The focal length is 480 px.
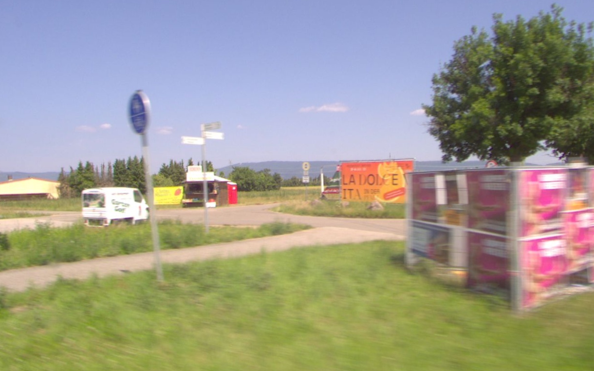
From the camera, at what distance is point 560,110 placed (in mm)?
28663

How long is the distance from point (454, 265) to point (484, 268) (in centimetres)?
99

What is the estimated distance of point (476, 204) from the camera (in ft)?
22.6

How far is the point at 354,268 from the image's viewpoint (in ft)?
28.9

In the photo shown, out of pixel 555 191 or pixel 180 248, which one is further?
pixel 180 248

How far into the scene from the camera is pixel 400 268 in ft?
28.6

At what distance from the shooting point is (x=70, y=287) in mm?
6426

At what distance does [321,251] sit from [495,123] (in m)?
20.2

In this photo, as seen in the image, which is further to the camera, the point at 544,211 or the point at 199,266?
the point at 199,266

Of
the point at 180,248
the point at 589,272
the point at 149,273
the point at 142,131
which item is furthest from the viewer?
the point at 180,248

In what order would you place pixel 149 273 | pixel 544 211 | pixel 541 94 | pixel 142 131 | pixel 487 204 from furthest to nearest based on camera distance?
pixel 541 94 → pixel 149 273 → pixel 142 131 → pixel 487 204 → pixel 544 211

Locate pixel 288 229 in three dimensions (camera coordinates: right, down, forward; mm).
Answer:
(-273, 1387, 15582)

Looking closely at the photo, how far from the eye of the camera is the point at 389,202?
28712mm

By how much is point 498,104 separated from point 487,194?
24239 millimetres

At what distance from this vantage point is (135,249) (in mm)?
11188

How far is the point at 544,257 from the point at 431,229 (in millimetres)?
2290

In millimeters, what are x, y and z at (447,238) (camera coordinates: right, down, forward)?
(2458, 840, 7821)

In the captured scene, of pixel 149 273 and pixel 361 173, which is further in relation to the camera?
pixel 361 173

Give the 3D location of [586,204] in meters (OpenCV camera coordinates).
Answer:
(4.29, 0.28, 7.11)

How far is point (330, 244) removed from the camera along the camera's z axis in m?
11.8

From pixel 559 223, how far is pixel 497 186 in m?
1.06

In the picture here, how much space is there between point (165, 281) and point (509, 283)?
4909mm

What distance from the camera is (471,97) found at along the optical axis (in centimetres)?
2924
